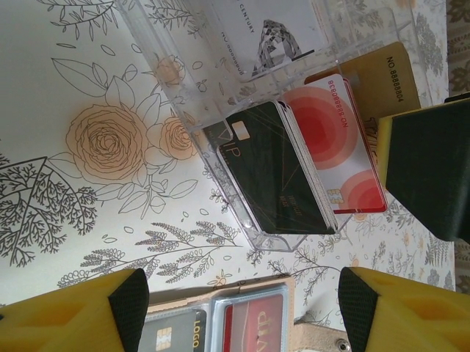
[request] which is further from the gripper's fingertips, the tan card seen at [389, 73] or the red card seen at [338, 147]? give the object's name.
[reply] tan card
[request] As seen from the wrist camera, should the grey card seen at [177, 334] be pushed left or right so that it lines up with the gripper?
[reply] right
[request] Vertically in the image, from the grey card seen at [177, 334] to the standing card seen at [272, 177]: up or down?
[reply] up
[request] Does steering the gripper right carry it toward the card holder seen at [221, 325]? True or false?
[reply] false
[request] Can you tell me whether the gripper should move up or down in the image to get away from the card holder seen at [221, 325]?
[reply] up
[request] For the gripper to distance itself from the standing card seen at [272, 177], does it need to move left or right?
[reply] left
